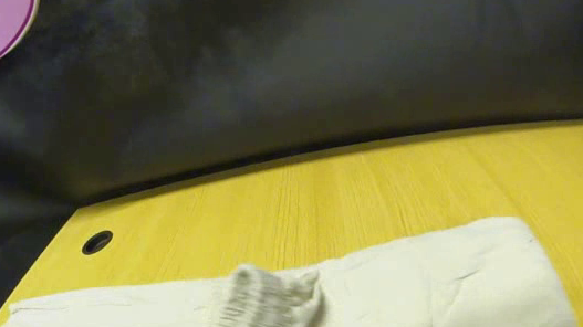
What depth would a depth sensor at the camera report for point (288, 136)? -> About 0.485 meters
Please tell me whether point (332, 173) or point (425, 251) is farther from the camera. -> Point (332, 173)
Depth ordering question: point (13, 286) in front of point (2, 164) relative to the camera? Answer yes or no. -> No
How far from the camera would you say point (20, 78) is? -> About 0.358 meters
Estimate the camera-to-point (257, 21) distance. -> About 0.381 meters
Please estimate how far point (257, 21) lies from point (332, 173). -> About 0.235 meters
